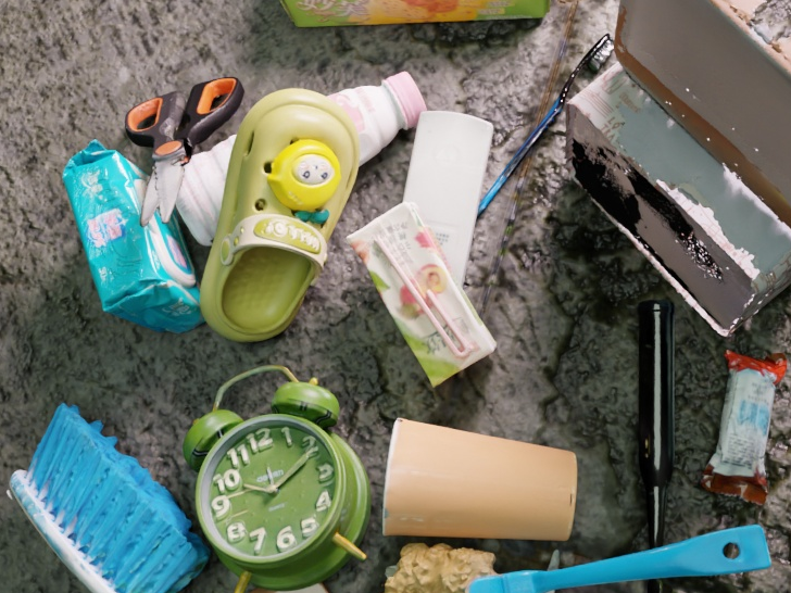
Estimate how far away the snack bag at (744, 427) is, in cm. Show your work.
Opposite edges: (772, 354), (750, 502)
Real size across the line of sight ≈ 10.2 cm
Size in the image = √((772 - 750)² + (502 - 354)²) = 150 px
Focal length ≈ 1000 px
Distance from the camera = focal length × real size / size in the image = 1000 × 10.2 / 150 = 68.0 cm
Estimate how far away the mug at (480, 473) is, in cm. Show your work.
Opposite edges: (384, 476), (576, 492)
Real size across the line of sight ≈ 12.9 cm
Size in the image = √((576 - 384)² + (492 - 476)²) = 193 px
Distance from the camera = focal length × real size / size in the image = 1000 × 12.9 / 193 = 66.8 cm
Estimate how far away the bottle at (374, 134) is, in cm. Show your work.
Opposite edges: (177, 212), (417, 85)
Real size across the line of sight ≈ 20.3 cm
Size in the image = √((417 - 177)² + (212 - 85)²) = 272 px
Distance from the camera = focal length × real size / size in the image = 1000 × 20.3 / 272 = 74.6 cm
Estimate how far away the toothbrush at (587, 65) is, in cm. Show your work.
Opposite edges: (613, 37), (478, 209)
Real size across the line of sight ≈ 16.6 cm
Size in the image = √((613 - 478)² + (209 - 37)²) = 219 px
Distance from the camera = focal length × real size / size in the image = 1000 × 16.6 / 219 = 75.8 cm
